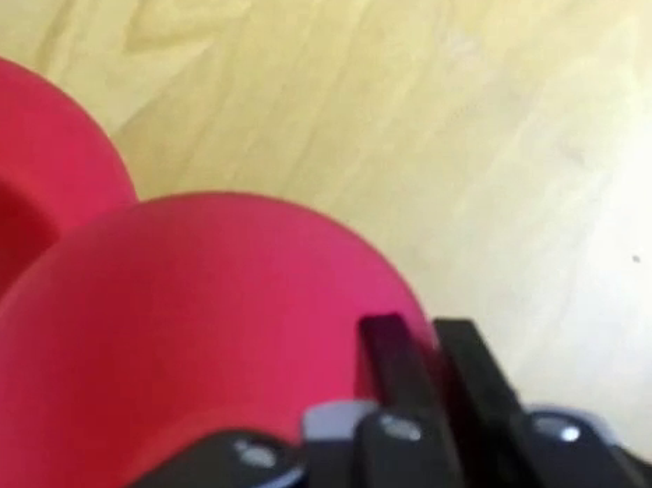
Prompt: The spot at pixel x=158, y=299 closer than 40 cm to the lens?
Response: yes

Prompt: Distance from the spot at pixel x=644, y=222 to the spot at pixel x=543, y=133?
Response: approx. 4.5 cm

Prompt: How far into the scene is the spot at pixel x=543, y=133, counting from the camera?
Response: approx. 36.5 cm

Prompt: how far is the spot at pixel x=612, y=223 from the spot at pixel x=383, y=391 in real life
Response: approx. 23.3 cm

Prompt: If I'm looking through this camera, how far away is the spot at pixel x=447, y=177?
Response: approx. 35.0 cm

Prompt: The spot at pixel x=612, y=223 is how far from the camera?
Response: approx. 35.8 cm

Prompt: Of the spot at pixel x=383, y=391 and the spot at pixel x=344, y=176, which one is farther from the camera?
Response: the spot at pixel x=344, y=176

